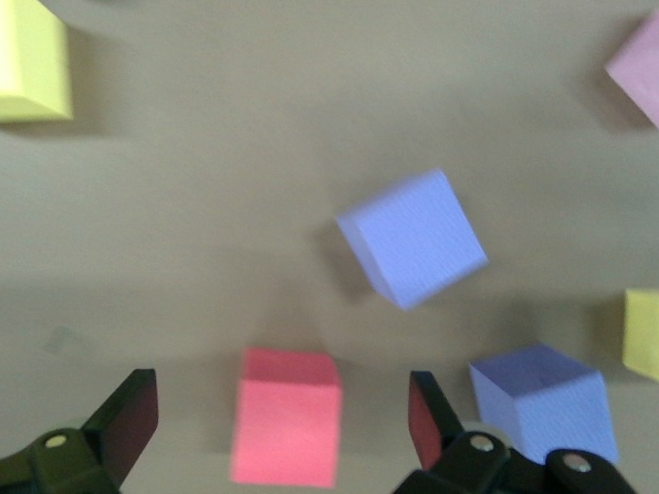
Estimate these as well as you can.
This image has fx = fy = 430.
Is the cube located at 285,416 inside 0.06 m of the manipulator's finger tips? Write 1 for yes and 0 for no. 0
